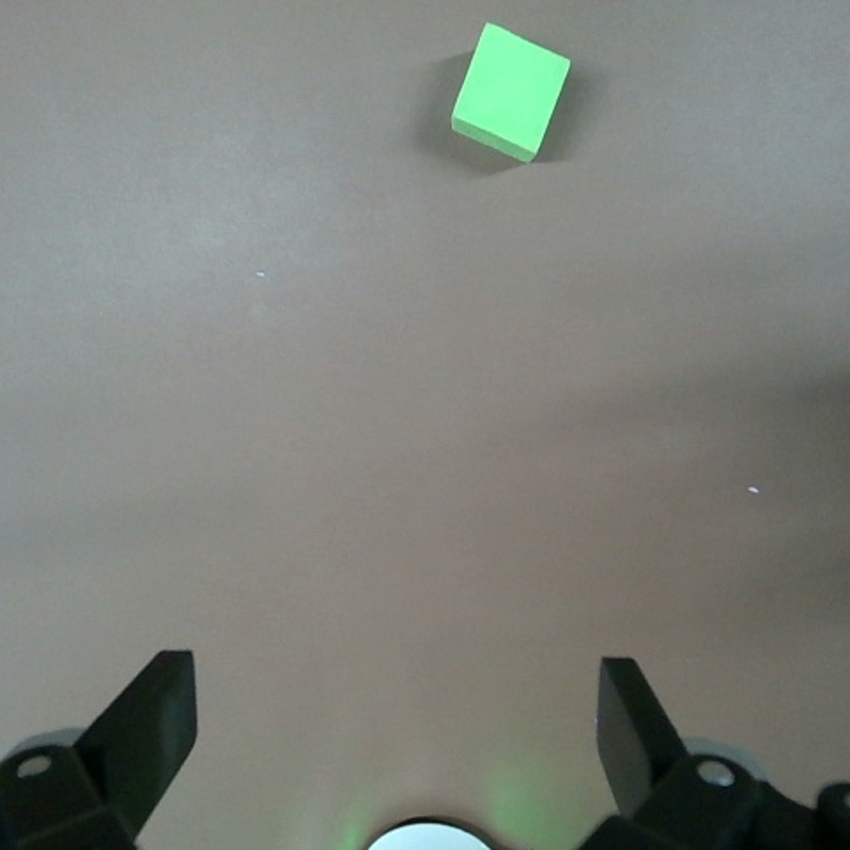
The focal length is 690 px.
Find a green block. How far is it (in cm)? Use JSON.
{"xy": [512, 87], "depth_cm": 43.7}
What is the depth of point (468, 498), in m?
0.582
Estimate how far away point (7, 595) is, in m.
0.628
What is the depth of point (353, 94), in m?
0.498
